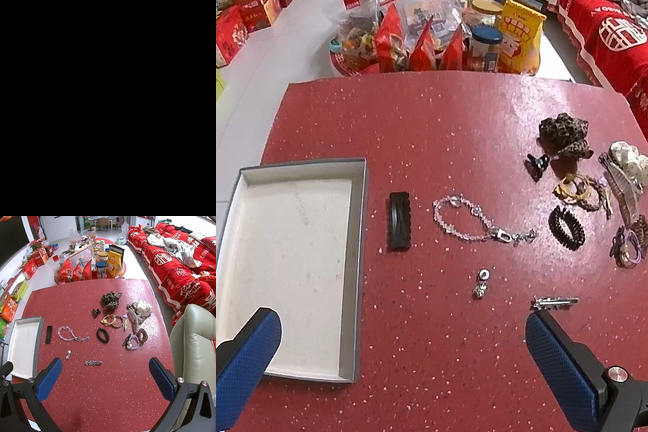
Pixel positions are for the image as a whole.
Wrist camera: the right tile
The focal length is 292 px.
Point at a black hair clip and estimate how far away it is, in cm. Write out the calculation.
Position in the image: (399, 221)
Opposite edges: (399, 191), (399, 251)
Size in the image = 251 - 191 = 60 px
Physical size ≈ 8.3 cm
Distance from the camera = focal length × physical size / size in the image = 292 × 8.3 / 60 = 40.4 cm
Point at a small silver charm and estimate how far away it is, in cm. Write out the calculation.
Position in the image: (481, 283)
Opposite edges: (477, 298), (486, 268)
Size in the image = √((486 - 477)² + (298 - 268)²) = 31 px
Physical size ≈ 3.8 cm
Distance from the camera = focal length × physical size / size in the image = 292 × 3.8 / 31 = 35.8 cm
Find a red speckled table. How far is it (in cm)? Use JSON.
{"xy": [446, 130], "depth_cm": 45.3}
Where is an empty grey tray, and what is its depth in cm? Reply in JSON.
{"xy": [227, 262], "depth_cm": 36.9}
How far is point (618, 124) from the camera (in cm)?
44.9
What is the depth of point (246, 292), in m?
0.357
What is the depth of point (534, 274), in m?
0.346
